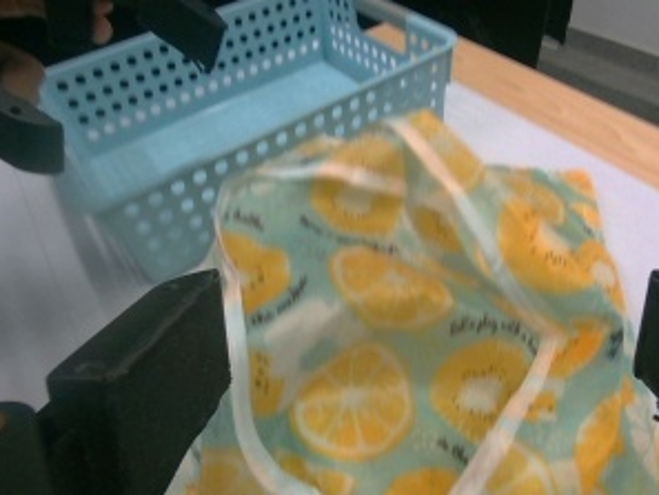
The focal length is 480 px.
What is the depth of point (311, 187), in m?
0.217
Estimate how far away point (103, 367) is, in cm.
6.0
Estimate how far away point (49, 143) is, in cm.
15.3
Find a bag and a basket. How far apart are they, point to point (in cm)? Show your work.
Bag: at (407, 229), depth ≈ 22.3 cm
Basket: at (171, 127), depth ≈ 46.7 cm
Difference in the image plane ≈ 24.8 cm
Depth difference = 46.7 - 22.3 = 24.4 cm
Straight-line distance = sqrt(difference in the image plane^2 + depth difference^2) = sqrt(24.8^2 + 24.4^2) = 34.8 cm
